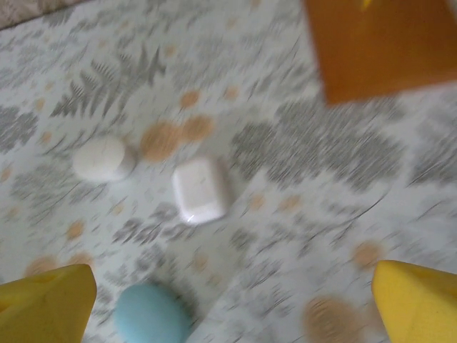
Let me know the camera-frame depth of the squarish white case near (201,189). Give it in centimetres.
About 23.0cm
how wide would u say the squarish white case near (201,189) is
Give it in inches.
About 1.8in
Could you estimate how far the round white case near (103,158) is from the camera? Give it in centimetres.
About 26.2cm
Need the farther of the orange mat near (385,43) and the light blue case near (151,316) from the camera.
The orange mat
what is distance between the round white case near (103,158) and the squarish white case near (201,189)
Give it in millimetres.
About 104mm
